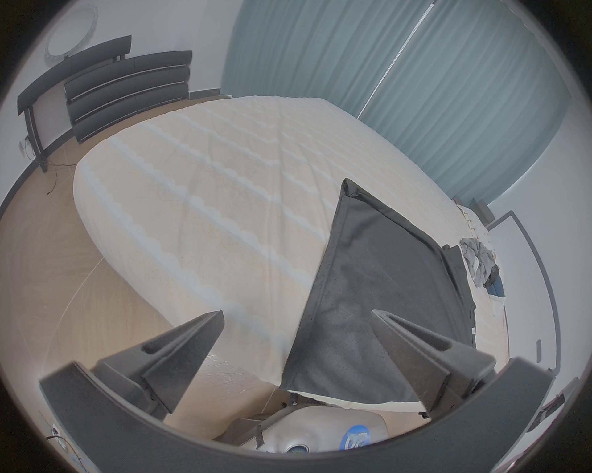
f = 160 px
Query: If you measured straight from the spot at column 360, row 353 to the spot at column 246, row 102 with a ruler, what would you get?
Result: 68.5 centimetres.
Query: If you measured straight from the spot at column 220, row 366 to the spot at column 379, row 187 with a ruler, what would you get?
Result: 49.8 centimetres.
Query: If you measured straight from the spot at column 270, row 140 to the spot at column 265, row 186 with a ruler, what would you get?
Result: 15.8 centimetres.
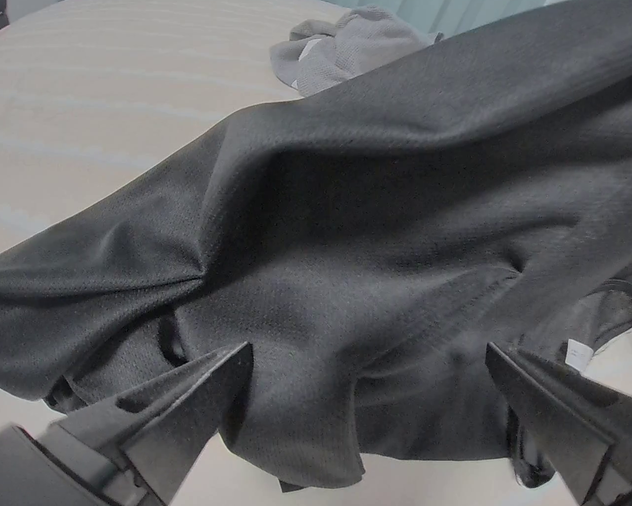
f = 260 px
Query: If you measured straight from the spot at column 203, row 21 to the spot at column 335, row 53 with a ruler, what would you get?
Result: 35.7 centimetres.
Query: If you measured straight from the spot at column 399, row 34 to the spot at column 323, row 47 with a ruler, what would you get?
Result: 11.3 centimetres.
Query: If you measured straight from the spot at column 444, row 5 to the spot at column 157, row 64 with a ruler, what would you get?
Result: 145.8 centimetres.
